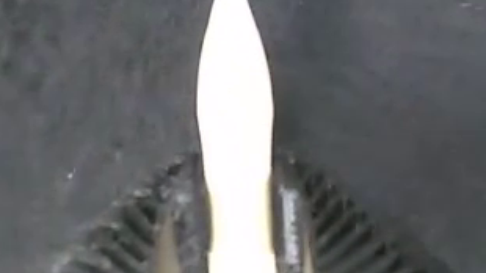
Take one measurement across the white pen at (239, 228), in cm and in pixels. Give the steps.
Real size ~ 1.1 cm
Edges: (211, 229), (272, 227)
Size in pixels = sqrt((272 - 211)**2 + (229 - 227)**2) = 61 px
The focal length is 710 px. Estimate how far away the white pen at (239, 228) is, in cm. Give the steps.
Depth = focal length * real size / size in pixels = 710 * 1.1 / 61 = 12.8 cm
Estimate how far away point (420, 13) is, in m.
0.13
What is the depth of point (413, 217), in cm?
14.0
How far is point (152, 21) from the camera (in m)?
0.13
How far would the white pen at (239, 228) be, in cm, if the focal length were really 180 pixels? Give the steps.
Depth = focal length * real size / size in pixels = 180 * 1.1 / 61 = 3.2 cm
